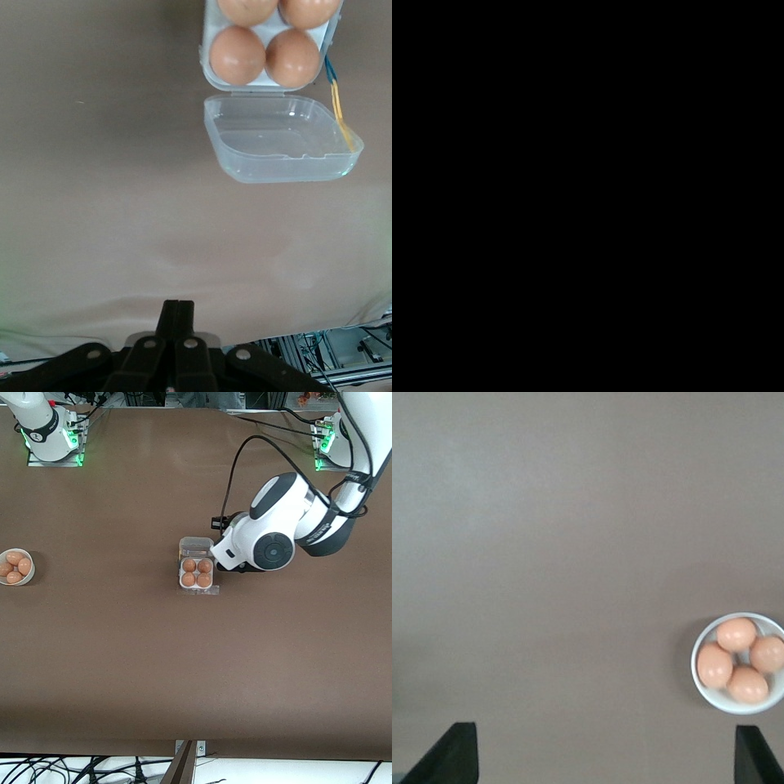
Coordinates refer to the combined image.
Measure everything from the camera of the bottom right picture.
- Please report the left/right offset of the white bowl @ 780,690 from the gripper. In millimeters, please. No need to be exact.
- About 178mm right.
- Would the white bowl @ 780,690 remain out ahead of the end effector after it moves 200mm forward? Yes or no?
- yes
